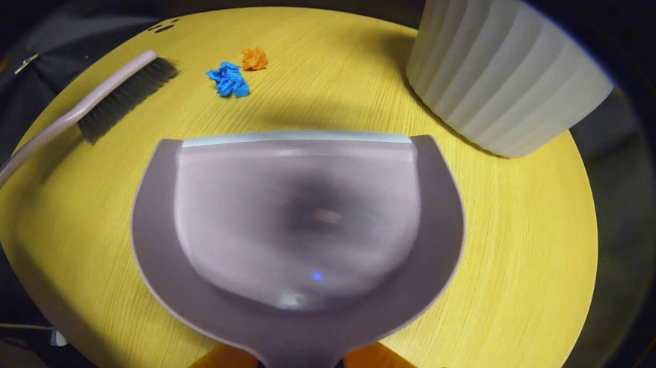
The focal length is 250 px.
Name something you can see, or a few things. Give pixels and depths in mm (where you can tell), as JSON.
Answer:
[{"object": "wood-grain table", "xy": [506, 259]}, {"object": "smooth plastic dustpan", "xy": [297, 222], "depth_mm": 150}]

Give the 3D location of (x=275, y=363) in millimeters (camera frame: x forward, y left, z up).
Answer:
(76, 21, -90)

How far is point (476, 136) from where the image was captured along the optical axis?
18.3 centimetres

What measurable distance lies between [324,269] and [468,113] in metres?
0.184

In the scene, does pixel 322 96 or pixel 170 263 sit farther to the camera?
pixel 322 96

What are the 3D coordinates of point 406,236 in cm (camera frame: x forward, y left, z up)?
(15.2, -5.4, -3.9)

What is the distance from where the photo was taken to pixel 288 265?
0.137 m

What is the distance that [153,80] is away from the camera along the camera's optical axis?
20.0 centimetres

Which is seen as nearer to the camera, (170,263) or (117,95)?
(170,263)

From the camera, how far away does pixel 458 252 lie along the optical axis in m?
0.115

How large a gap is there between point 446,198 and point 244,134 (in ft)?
0.482

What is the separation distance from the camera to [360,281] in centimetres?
13.7

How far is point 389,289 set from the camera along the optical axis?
0.423 ft

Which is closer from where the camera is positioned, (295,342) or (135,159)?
(295,342)

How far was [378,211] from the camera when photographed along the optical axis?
158mm

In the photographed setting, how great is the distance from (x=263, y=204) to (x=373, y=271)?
87 millimetres

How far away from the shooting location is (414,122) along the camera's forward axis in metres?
0.209

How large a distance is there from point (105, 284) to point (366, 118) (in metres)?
0.268
